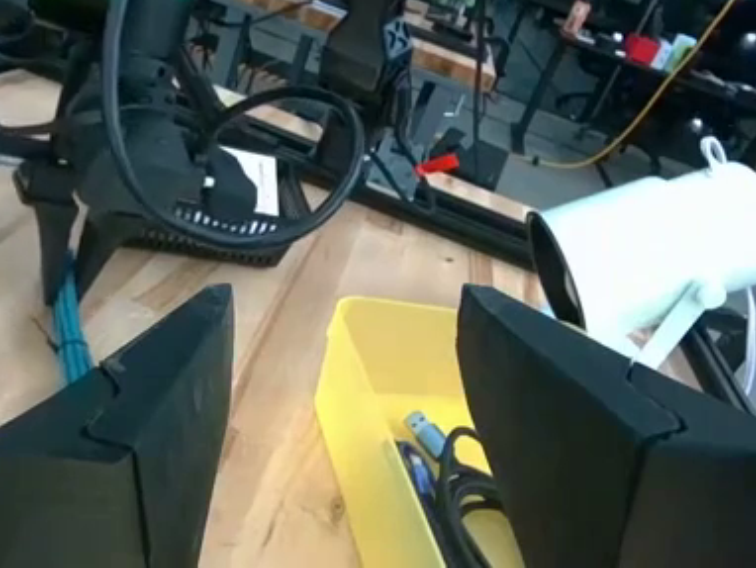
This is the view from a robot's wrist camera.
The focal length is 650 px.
> How far should the hand move laterally to line up with the white roll? Roughly is fine.
24 centimetres to the right
> So how far away from us is the white roll in this picture? Roughly is fine.
~44 centimetres
